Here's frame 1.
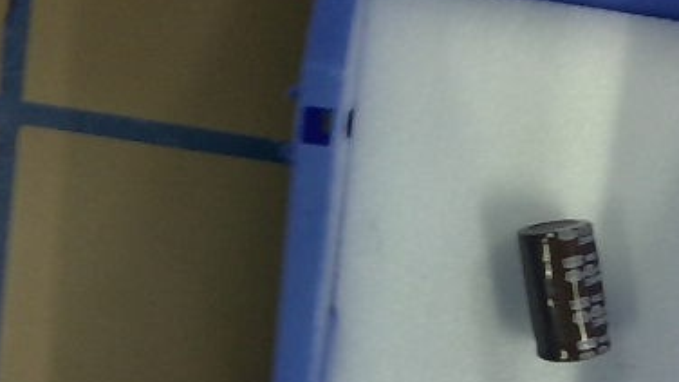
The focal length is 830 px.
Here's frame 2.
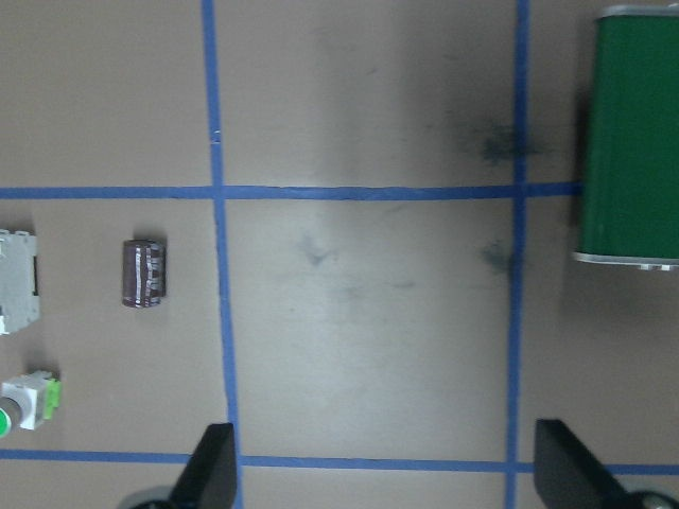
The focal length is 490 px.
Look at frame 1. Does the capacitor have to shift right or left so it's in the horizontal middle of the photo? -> left
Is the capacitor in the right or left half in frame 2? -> left
